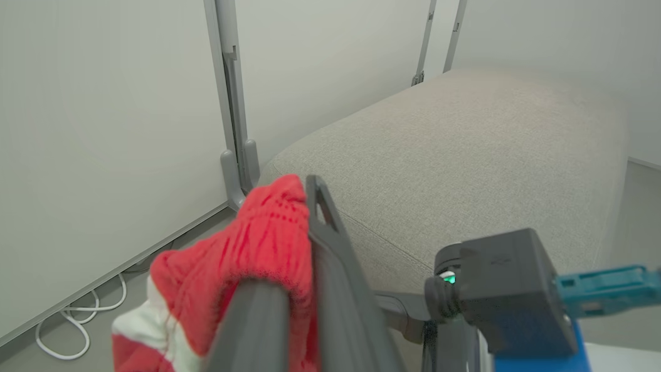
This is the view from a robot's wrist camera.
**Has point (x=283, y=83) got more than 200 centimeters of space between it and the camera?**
No.

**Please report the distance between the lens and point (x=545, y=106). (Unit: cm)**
77.5

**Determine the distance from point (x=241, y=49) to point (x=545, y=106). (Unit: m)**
0.771

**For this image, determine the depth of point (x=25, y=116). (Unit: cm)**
43.5

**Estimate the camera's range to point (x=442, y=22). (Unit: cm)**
137.1

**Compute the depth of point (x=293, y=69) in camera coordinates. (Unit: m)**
0.860

